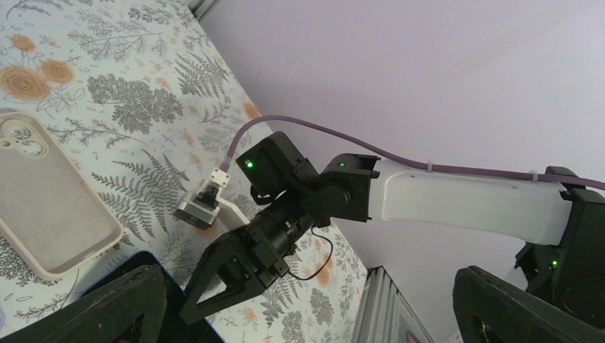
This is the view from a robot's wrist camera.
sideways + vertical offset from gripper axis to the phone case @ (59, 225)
left: 22.4 cm / down: 9.0 cm
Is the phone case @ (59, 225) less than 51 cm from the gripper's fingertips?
yes
